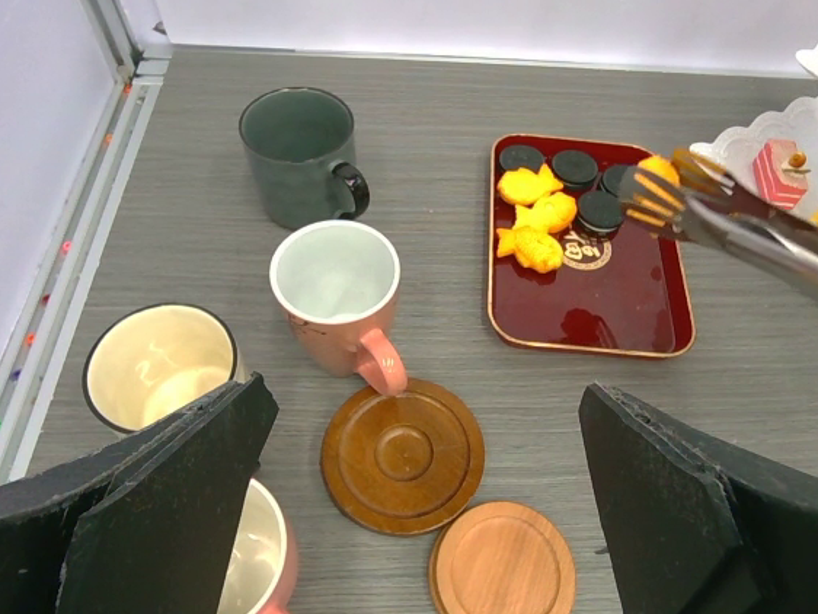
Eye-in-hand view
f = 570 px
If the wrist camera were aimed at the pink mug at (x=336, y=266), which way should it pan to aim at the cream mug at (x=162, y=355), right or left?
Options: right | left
left
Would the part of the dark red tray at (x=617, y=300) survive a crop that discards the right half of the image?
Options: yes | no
no
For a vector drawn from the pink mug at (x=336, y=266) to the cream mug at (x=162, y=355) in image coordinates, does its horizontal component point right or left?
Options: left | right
left
